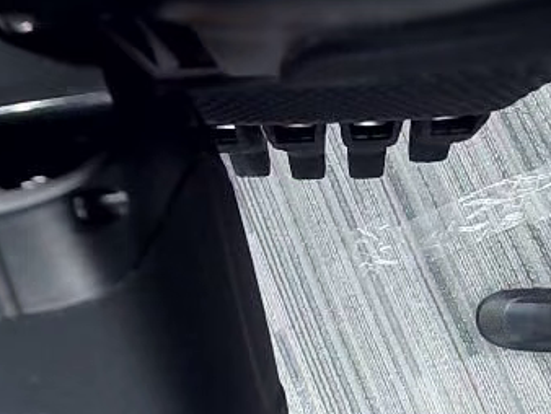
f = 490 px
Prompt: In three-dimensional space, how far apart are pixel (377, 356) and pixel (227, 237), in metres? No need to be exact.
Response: 0.57

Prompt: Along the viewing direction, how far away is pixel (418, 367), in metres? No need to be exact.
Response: 0.58

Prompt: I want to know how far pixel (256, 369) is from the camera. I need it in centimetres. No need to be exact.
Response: 7

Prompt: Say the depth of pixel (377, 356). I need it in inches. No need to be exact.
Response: 23

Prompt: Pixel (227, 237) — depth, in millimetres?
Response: 68

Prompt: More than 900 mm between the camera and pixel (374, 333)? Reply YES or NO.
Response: NO

